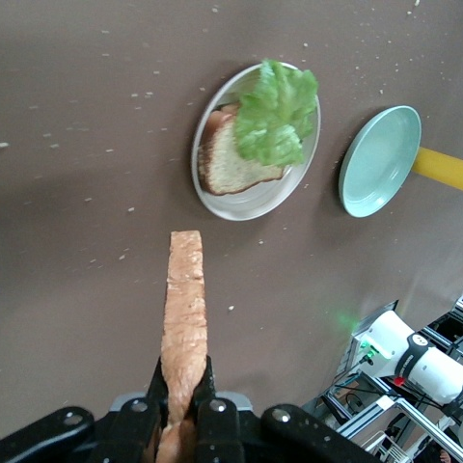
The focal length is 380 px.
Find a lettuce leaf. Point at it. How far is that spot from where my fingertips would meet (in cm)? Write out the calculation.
Where the fingertips would meet: at (185, 376), depth ≈ 16.4 cm
Lettuce leaf: at (273, 124), depth ≈ 43.3 cm
Ahead = object depth − fingertip depth = 43.3 − 16.4 = 26.9 cm
Right of the fingertips ≈ 8.6 cm
Down from the fingertips ≈ -19.1 cm
Distance = √(ahead² + right² + down²) = √(26.9² + 8.6² + (-19.1)²) = 34.1 cm
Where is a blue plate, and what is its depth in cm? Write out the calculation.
Location: (380, 158)
Edges: (349, 212), (409, 107)
Size in pixels = √((409 − 349)² + (212 − 107)²) = 121 px
Actual size ≈ 19.9 cm
Distance = focal length × actual size / size in pixels = 380 × 19.9 / 121 = 62.5 cm
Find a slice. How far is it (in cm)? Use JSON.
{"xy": [226, 174], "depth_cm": 44.6}
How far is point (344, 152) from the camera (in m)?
0.61
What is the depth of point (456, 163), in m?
0.67
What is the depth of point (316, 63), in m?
0.48
